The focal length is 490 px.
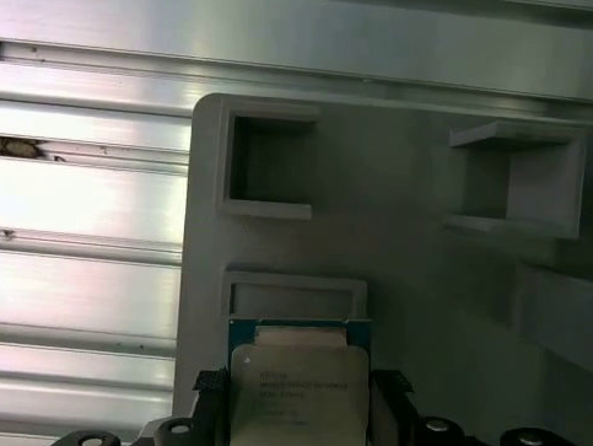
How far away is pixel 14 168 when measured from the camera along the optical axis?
196 millimetres

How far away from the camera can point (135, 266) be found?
0.204m

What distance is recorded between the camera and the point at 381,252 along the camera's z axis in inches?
8.09

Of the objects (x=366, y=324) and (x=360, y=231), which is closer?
(x=366, y=324)

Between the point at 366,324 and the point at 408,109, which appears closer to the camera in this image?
the point at 366,324

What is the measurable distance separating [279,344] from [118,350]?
0.317ft

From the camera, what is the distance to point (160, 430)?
0.108 meters

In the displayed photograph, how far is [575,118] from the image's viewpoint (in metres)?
0.216

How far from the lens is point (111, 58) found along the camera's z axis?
197 mm

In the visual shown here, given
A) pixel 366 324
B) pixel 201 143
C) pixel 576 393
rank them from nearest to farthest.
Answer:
pixel 366 324 < pixel 201 143 < pixel 576 393

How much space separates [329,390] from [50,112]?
0.157 meters

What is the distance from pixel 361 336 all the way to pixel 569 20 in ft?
0.555

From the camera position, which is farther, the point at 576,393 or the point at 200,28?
the point at 576,393

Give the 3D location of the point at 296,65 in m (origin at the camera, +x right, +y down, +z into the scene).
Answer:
(0.000, -0.066, 0.203)

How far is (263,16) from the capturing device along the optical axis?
0.200 m

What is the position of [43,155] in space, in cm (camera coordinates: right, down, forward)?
(-10.9, -2.9, 20.1)

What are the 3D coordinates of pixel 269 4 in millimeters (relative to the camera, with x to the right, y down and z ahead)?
(-11, -92, 200)

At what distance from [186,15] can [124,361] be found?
0.150 m

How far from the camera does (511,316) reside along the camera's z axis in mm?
212

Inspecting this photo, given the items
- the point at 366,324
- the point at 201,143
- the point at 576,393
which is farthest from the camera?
the point at 576,393

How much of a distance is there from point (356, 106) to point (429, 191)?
4.6 centimetres

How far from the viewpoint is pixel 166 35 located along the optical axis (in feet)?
0.647

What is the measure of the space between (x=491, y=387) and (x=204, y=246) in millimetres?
137
